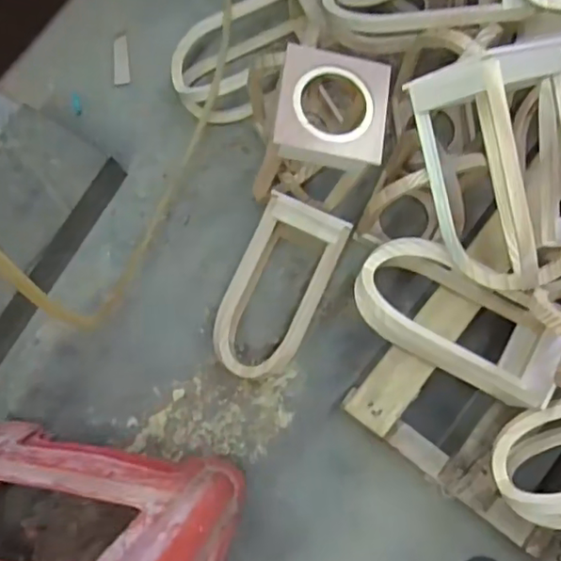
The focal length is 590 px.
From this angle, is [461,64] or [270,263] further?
[270,263]

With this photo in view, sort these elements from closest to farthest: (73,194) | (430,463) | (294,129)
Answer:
1. (294,129)
2. (430,463)
3. (73,194)

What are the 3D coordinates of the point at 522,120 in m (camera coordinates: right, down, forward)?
(0.345, -0.227, 0.839)

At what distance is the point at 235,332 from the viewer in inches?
36.12

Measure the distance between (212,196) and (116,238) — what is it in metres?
0.172

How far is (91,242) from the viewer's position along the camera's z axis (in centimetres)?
96.7

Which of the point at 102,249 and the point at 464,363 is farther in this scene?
the point at 102,249

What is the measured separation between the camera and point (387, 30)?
2.657 ft

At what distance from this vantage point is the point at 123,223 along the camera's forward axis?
0.966 m

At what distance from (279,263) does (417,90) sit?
0.373 meters

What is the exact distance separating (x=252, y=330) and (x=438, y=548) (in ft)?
1.381

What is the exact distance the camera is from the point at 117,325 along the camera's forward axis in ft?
3.023

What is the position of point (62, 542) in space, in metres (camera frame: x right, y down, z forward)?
(-0.325, 0.391, 0.880)

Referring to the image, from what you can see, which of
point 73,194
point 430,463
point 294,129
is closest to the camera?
point 294,129

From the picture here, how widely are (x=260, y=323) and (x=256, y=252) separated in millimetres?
138

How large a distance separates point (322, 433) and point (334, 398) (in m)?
0.057

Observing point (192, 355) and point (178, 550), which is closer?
point (178, 550)

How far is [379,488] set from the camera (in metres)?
0.889

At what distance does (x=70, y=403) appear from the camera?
920mm

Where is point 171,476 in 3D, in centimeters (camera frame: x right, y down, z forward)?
(-13.6, 24.6, 73.9)

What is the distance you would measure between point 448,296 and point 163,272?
1.429ft

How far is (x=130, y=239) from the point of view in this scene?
3.165 ft

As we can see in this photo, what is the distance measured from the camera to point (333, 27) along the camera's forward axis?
83.3 cm
